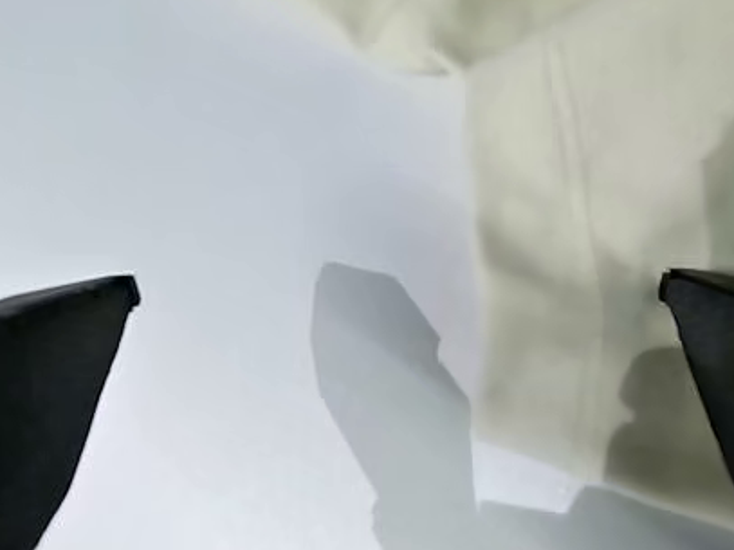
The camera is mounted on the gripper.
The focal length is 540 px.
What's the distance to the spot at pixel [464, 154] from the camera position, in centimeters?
12.7 cm.
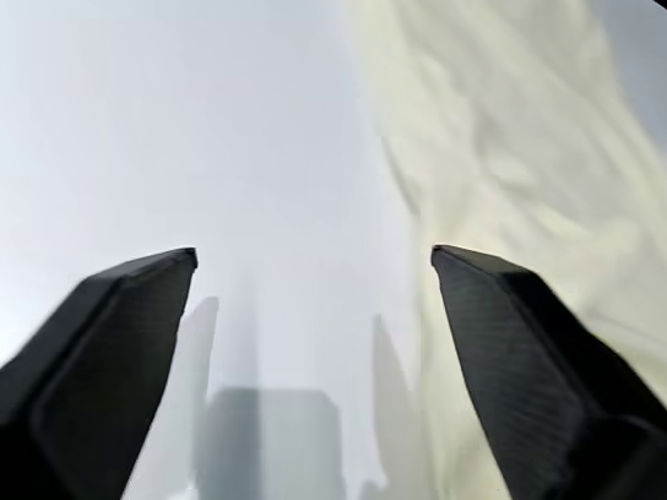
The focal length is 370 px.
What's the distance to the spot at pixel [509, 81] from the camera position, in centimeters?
27.4 cm.
